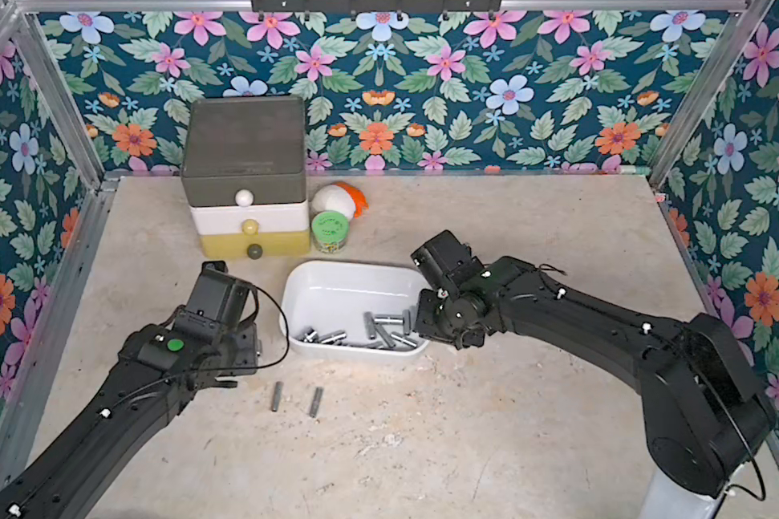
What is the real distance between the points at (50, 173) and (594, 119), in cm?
106.4
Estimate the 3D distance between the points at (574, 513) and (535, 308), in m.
0.399
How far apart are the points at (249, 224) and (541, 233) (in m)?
0.561
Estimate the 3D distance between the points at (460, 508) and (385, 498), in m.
0.106
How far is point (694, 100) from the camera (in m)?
1.089
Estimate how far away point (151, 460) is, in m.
0.870
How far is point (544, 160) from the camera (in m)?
1.247
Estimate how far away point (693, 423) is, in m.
0.474
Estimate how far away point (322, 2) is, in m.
0.942
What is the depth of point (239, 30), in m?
1.013
